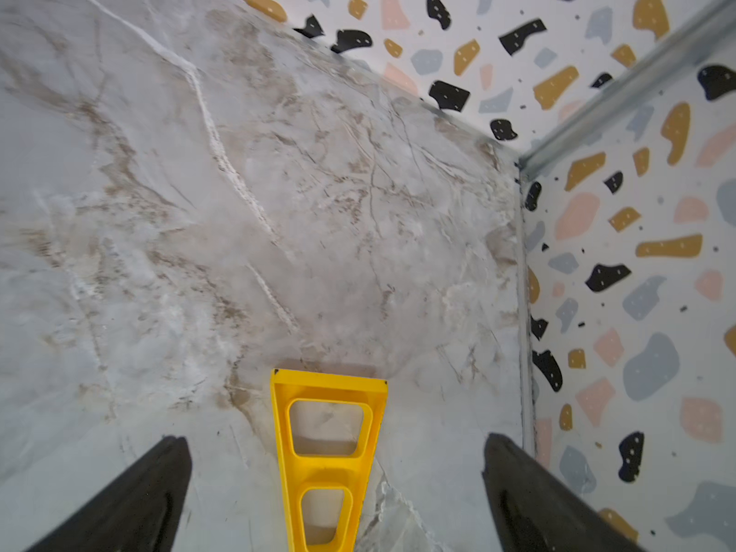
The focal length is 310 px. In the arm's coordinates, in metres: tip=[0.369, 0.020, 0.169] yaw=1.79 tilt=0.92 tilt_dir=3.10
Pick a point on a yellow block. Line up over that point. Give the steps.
Yellow block: pixel (307, 472)
Where the gripper would land: (270, 432)
Offset right in the image ≈ 0.029 m
Offset up in the image ≈ -0.024 m
Image right, in the arm's axes = (cos(yaw), sin(yaw)) = (cos(1.79), sin(1.79)) = (-0.217, 0.976)
Image up, in the arm's axes = (-sin(yaw), cos(yaw)) = (-0.976, -0.217)
Move = offset right × image right + offset up × image up = 0.029 × (-0.217, 0.976) + (-0.024) × (-0.976, -0.217) = (0.017, 0.034) m
Target = tip + move = (0.369, 0.020) + (0.017, 0.034) = (0.386, 0.054) m
Distance to move = √(0.017² + 0.034²) = 0.038 m
Lined up already (within 0.02 m)? 0.038 ≥ 0.02, so no
